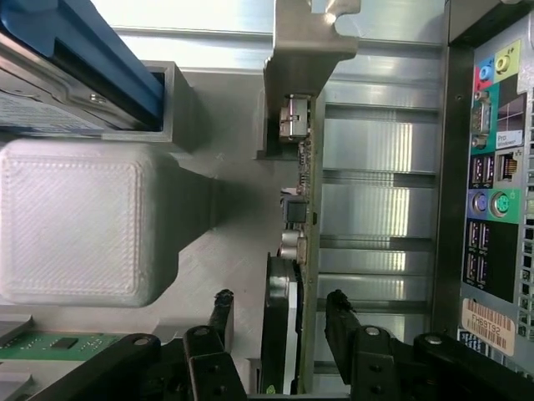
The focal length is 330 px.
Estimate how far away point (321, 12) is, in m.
0.073
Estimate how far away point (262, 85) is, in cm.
19.3
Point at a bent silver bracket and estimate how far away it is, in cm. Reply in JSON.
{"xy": [310, 48], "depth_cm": 7.4}
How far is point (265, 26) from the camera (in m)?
0.197
